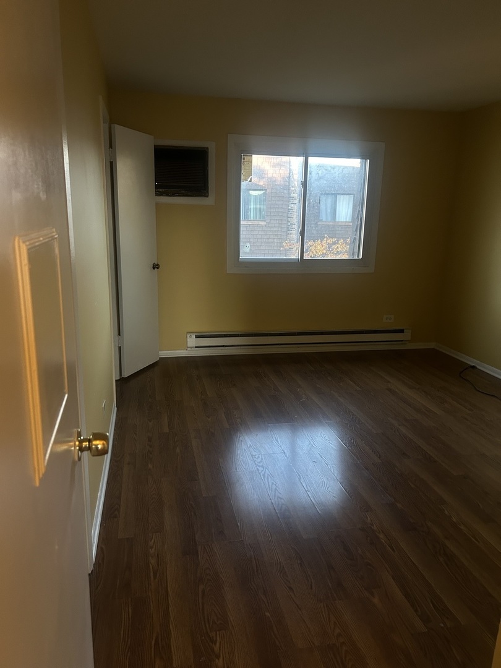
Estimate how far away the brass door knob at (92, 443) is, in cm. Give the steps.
Endpoints: (74, 445), (109, 445)
Real size ≈ 7.3 cm
Apparent size = 109 - 74 = 35 px
Focal length ≈ 500 px
Depth = focal length * real size / apparent size = 500 * 7.3 / 35 = 104.3 cm
